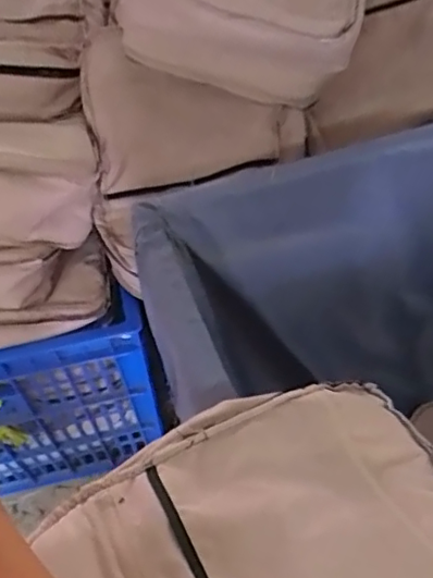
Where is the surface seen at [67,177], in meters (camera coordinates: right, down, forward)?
(-0.200, -0.143, 0.881)

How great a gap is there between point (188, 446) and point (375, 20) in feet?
2.562

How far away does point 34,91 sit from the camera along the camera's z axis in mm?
1004

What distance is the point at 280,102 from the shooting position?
3.030ft

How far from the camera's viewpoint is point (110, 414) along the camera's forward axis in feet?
3.754

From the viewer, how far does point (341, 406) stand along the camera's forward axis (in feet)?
1.719

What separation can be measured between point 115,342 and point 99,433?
12.13 inches

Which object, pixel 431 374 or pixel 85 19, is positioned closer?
pixel 85 19

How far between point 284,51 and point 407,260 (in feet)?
1.043

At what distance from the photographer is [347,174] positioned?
0.767 metres

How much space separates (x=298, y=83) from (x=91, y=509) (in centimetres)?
64.6

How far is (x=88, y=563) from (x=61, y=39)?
0.846 metres

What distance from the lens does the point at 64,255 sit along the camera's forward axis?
0.997m

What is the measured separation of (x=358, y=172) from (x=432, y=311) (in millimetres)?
407

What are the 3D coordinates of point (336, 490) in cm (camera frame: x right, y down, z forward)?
(9.6, 16.0, 47.6)

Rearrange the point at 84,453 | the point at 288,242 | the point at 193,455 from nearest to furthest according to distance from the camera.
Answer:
the point at 193,455, the point at 288,242, the point at 84,453

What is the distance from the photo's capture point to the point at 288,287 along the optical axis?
84.4 centimetres

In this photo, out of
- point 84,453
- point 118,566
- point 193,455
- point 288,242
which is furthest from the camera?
point 84,453

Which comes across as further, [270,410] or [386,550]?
[270,410]

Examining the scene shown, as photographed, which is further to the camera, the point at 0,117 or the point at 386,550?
the point at 0,117

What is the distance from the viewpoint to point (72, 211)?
91.5 cm

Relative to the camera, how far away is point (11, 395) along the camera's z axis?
3.311 feet

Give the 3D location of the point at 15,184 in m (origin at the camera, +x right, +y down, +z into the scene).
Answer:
(-0.272, -0.135, 0.884)
